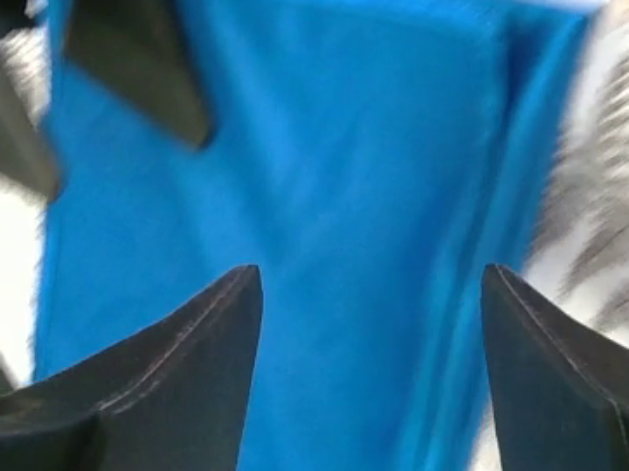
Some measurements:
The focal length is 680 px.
- Along the viewing direction, how far away is pixel (104, 51)? Answer in a sentence.
- From the viewpoint of this photo, pixel (104, 51) is 10.2in away.
- Guess how far pixel (364, 215) is from the lens. Answer in a sentence.
- The distance from the camera to pixel (364, 215) is 8.4in.
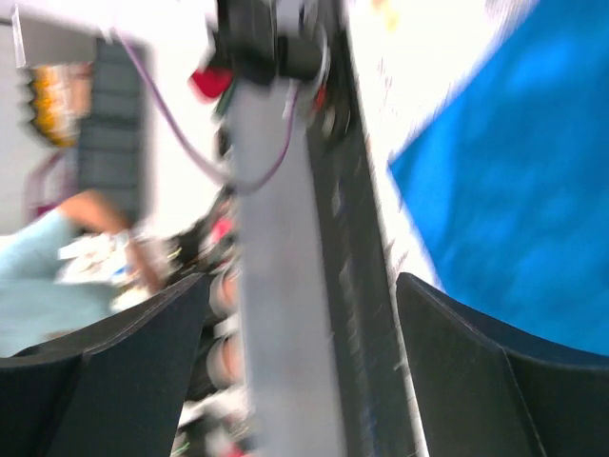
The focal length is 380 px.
- Along the viewing direction, how far away is pixel (468, 272)? Answer in a sentence.
- From the viewpoint of this photo, pixel (468, 272) is 10.0in away.
- Guess how far pixel (421, 429) is from the lens. Answer in a sentence.
- The distance from the camera to pixel (421, 429) is 11.7in.
